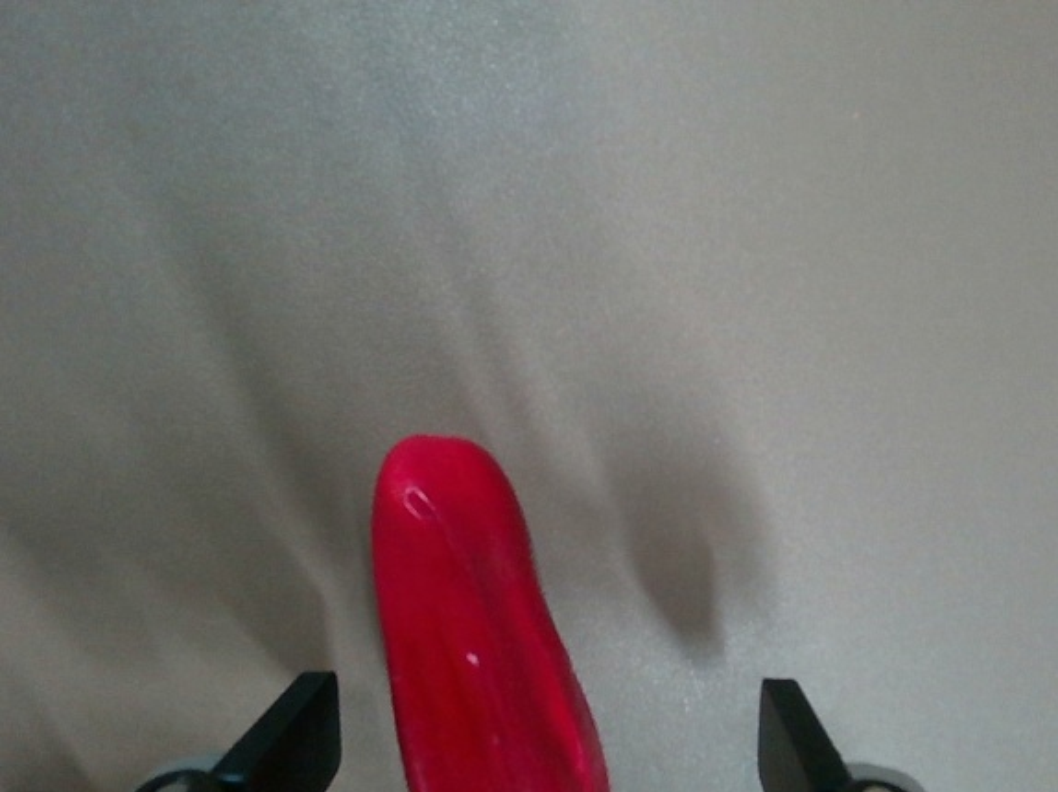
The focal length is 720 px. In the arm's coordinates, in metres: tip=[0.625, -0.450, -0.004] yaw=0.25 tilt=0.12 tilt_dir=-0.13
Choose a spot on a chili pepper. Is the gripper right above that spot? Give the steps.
Chili pepper: pixel (498, 735)
Spot straight below the gripper: (550, 719)
Gap right in the image ~ -0.011 m
Gap up in the image ~ 0.015 m (measured in the arm's xy plane; from this camera angle, the point appears below the landing spot)
Image right, in the arm's axes = (cos(yaw), sin(yaw)) = (cos(0.25), sin(0.25)) = (0.969, 0.247)
Image up, in the arm's axes = (-sin(yaw), cos(yaw)) = (-0.247, 0.969)
Move = gap right * image right + gap up * image up = -0.011 * (0.969, 0.247) + 0.015 * (-0.247, 0.969) = (-0.014, 0.012) m
Goal = tip + move = (0.625, -0.450) + (-0.014, 0.012) = (0.611, -0.438) m
Length of the move = sqrt((-0.014)**2 + 0.012**2) = 0.018 m
Lined up (within 0.02 m)? 0.018 < 0.02, so yes
